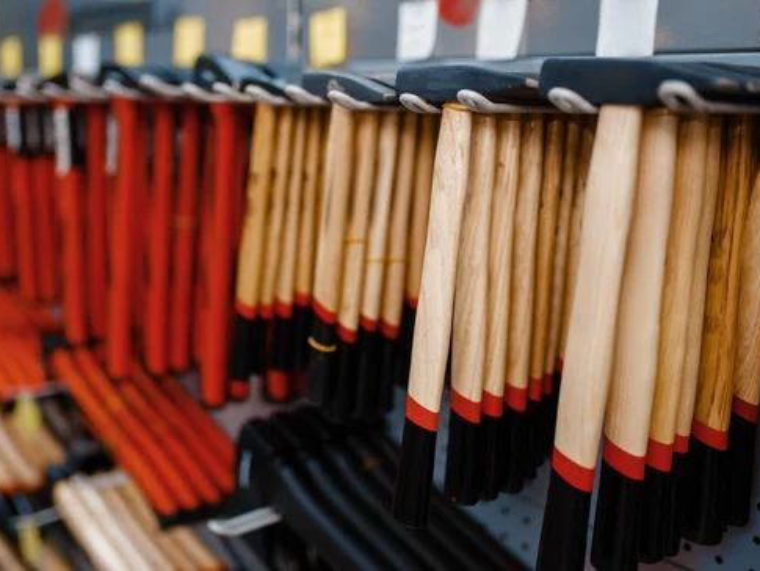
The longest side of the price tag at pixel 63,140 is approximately 0.3 feet.
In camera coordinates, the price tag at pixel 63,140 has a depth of 4.8 feet.
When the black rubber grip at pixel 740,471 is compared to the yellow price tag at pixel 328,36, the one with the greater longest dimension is the black rubber grip.
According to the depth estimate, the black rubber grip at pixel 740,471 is 3.1 feet from the camera.
